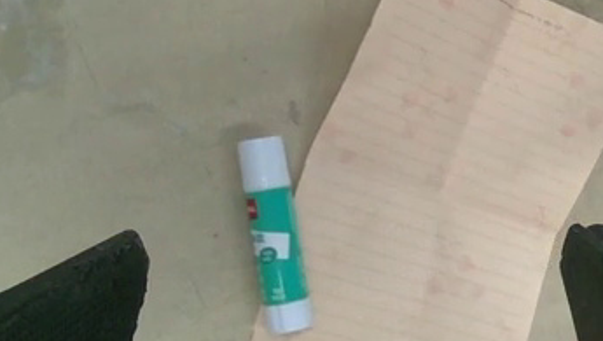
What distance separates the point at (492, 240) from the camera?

0.371 m

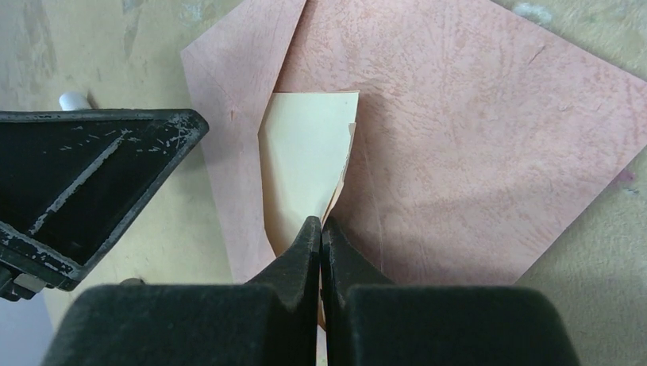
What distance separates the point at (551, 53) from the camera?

0.094 m

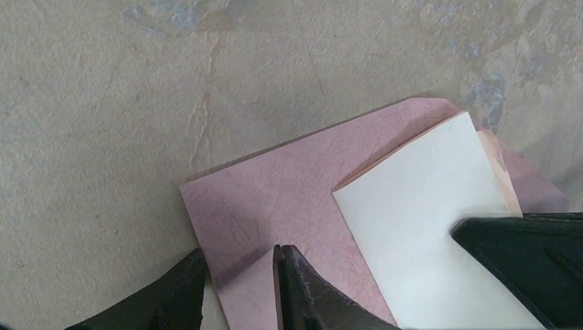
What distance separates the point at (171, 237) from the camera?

0.141 m

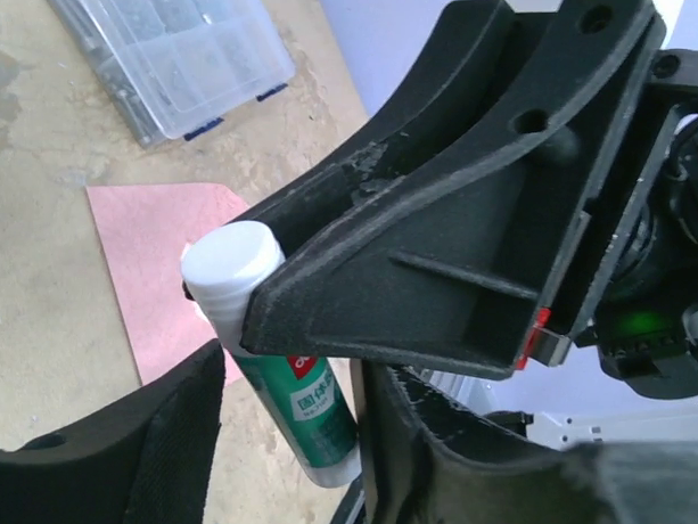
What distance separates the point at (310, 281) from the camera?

0.093 m

